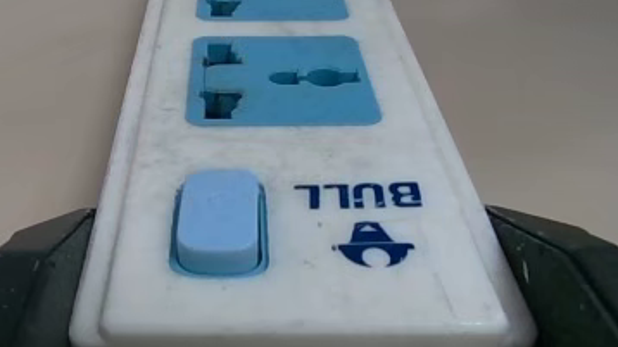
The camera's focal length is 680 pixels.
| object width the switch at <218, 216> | 0.4 in |
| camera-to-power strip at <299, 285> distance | 3.3 in |
